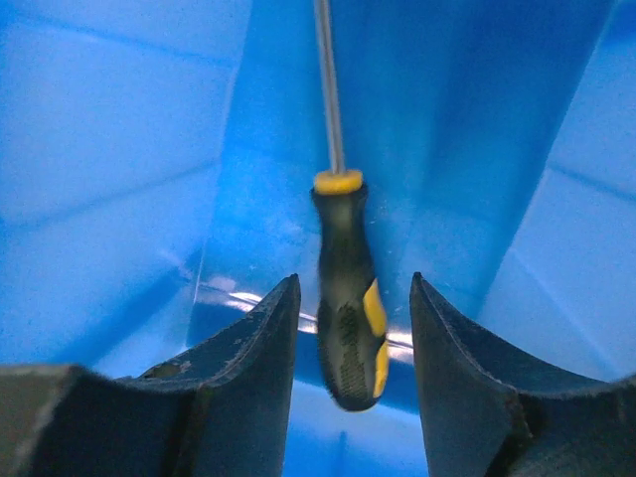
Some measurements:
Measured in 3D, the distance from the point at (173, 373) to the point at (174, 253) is 4.0 inches.
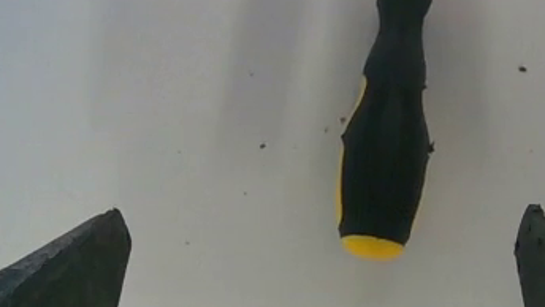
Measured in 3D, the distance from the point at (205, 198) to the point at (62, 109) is 2.5 inches.
